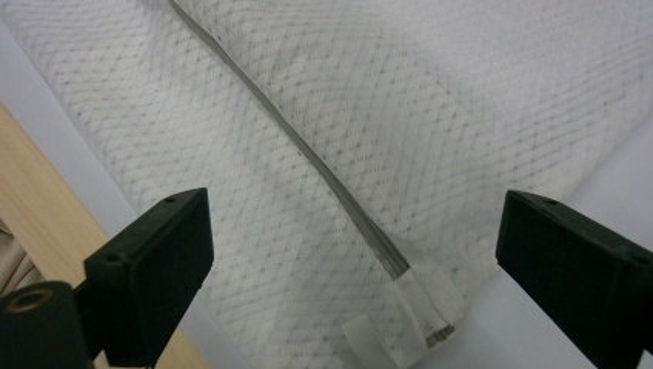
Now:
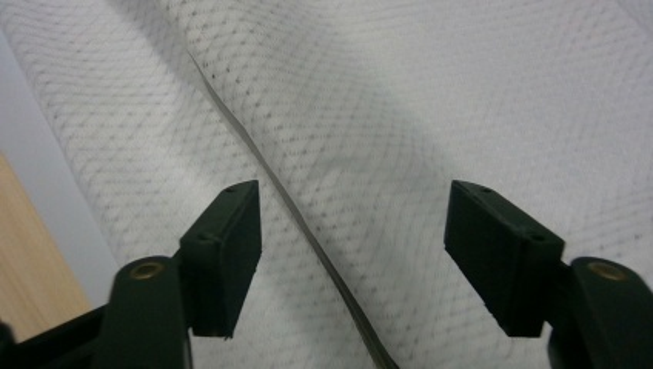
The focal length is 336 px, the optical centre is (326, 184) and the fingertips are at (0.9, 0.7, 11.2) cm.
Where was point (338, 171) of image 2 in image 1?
[304, 58]
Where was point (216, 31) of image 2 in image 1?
out of view
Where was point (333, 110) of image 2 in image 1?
[295, 6]
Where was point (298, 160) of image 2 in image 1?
[262, 50]
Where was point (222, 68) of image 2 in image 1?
out of view
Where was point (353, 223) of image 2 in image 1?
[324, 103]
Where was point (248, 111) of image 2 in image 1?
[210, 13]
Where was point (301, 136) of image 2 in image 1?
[262, 26]
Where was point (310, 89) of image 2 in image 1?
out of view
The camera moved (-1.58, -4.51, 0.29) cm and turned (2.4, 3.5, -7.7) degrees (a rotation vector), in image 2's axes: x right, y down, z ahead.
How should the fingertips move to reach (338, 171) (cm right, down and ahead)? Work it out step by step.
In image 1: (304, 58)
Lens distortion: small
Corrected for the turn = (304, 58) rotated by (-2.4, -3.5, 7.7) degrees = (300, 70)
Shift in y = 70 - 171 = -101 px
Pixels from centre = 70 - 184 = -114 px
Depth = (focal length * move down - pixels from centre * move ahead) / shift = (336 * (-4.51) - (-114) * 0.29) / (-101) = (-1515.36 - (-33.06)) / (-101) = -1482.3 / (-101) = 14.7 cm
Right of the camera = (x - centre x) * depth / focal length = (338 - 326) * 14.7 / 336 = 0.5 cm
Down from the camera = (y - centre y) * depth / focal length = (171 - 184) * 14.7 / 336 = -0.6 cm
From the fingertips = (right, down, depth) - fingertips = (0.5, -0.6, 14.7) - (0.9, 0.7, 11.2) = (-0.4, -1.3, 3.5) cm
Would the fingertips close on that exact spot? no
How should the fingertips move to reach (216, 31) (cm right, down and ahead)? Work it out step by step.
In image 1: out of view, so can't triangulate
Estimated depth ~ 16.1 cm
Right of the camera = (x - centre x) * depth / focal length = (216 - 326) * 16.1 / 336 = -5.3 cm
Down from the camera = (y - centre y) * depth / focal length = (31 - 184) * 16.1 / 336 = -7.3 cm
From the fingertips = (right, down, depth) - fingertips = (-5.3, -7.3, 16.1) - (0.9, 0.7, 11.2) = (-6.2, -8.0, 4.9) cm
Would the fingertips close on that exact spot? no
